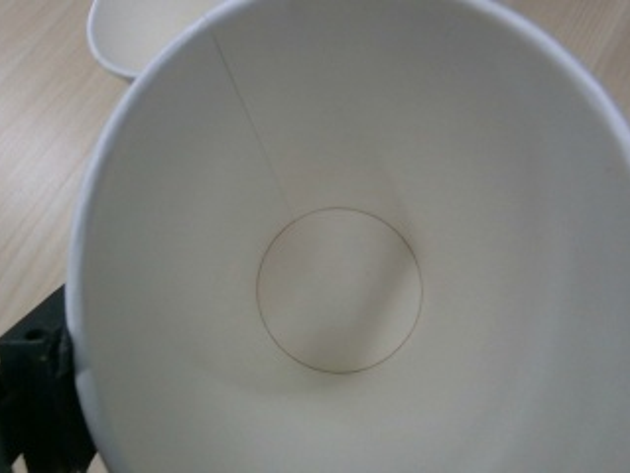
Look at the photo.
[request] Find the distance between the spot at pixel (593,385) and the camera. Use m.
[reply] 0.065 m.
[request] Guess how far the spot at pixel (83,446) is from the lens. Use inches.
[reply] 2.4 in.
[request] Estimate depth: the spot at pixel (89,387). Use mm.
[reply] 61 mm.
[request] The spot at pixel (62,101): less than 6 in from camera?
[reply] No.
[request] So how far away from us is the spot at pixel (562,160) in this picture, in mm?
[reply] 70 mm.
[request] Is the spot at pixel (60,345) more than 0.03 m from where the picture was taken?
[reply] Yes.
